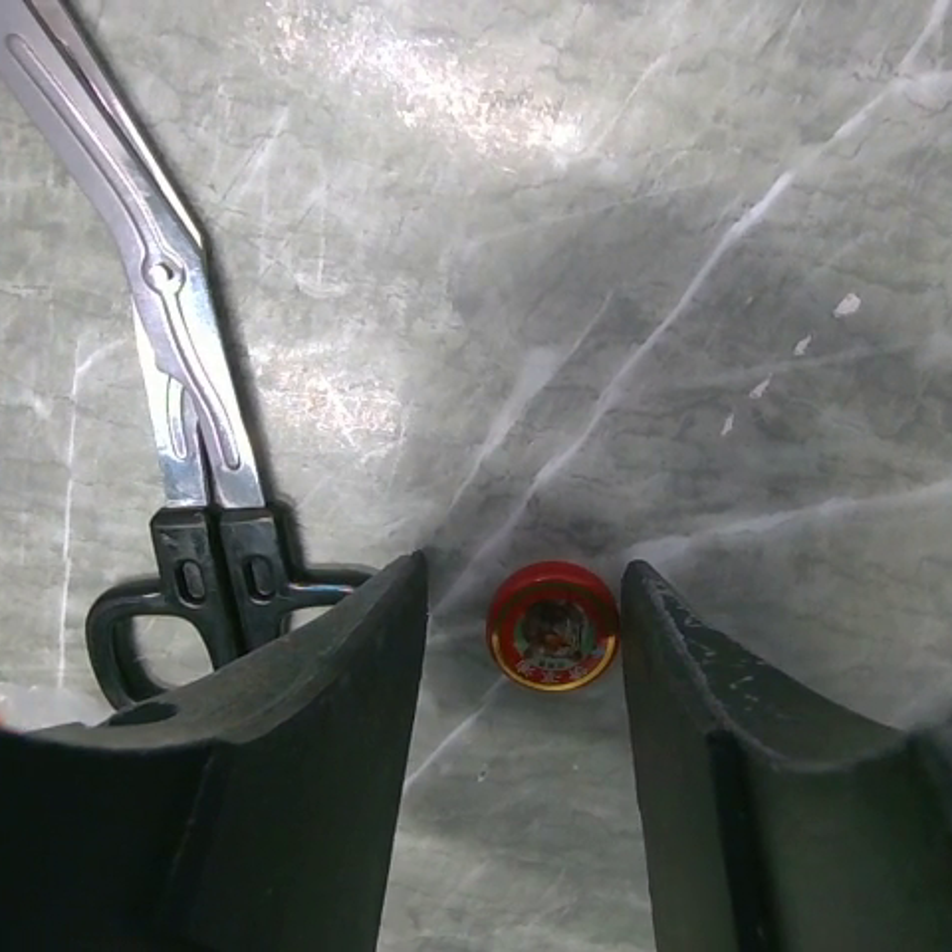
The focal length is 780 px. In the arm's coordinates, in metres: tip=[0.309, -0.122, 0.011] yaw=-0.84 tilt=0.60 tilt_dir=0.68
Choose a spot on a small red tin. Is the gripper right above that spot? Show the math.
Small red tin: pixel (552, 627)
Where the gripper would land: (523, 573)
Gap right in the image ~ 0.006 m
Gap up in the image ~ -0.010 m
Image right, in the arm's axes = (cos(yaw), sin(yaw)) = (cos(-0.84), sin(-0.84)) = (0.667, -0.745)
Image up, in the arm's axes = (-sin(yaw), cos(yaw)) = (0.745, 0.667)
Move = gap right * image right + gap up * image up = 0.006 * (0.667, -0.745) + (-0.010) * (0.745, 0.667) = (-0.003, -0.011) m
Goal = tip + move = (0.309, -0.122) + (-0.003, -0.011) = (0.306, -0.133) m
Distance to move = sqrt((-0.003)**2 + (-0.011)**2) = 0.011 m
Lined up (within 0.02 m)? 0.011 < 0.02, so yes
